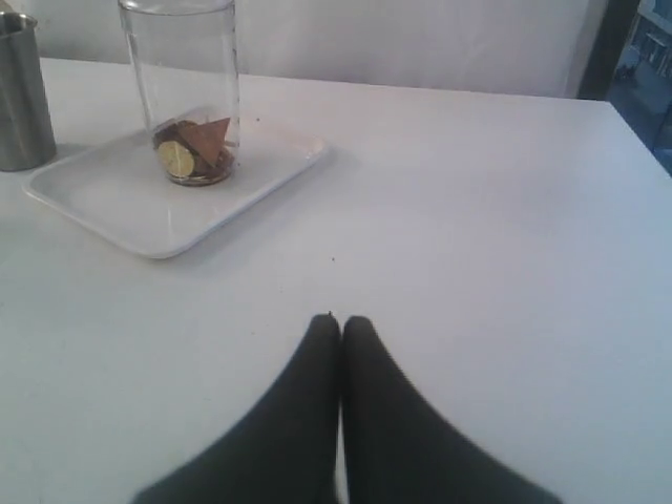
Operator: the camera and the spot at (595,310) more than 530 millimetres apart? True or false?
Robot: false
Operator: please estimate depth for the spot at (266,189)
Answer in millimetres.
Robot: roughly 476 millimetres
Operator: what's the real distance the spot at (608,393) to the spot at (266,189)
Answer in millimetres.
Robot: roughly 311 millimetres
Operator: Guess how far the spot at (169,369) is from the lens. Answer in millimetres.
Robot: roughly 319 millimetres
Operator: The spot at (120,153) to the spot at (182,382), how far? Answer in millimetres.
Robot: roughly 306 millimetres
Operator: Quick one: depth of the spot at (120,153)? Answer in millimetres.
Robot: roughly 531 millimetres
Operator: Is the spot at (492,53) out past 420 millimetres from the camera? True or false?
Robot: true
Operator: What's the depth to the spot at (608,393)? Answer in millimetres.
Robot: roughly 318 millimetres
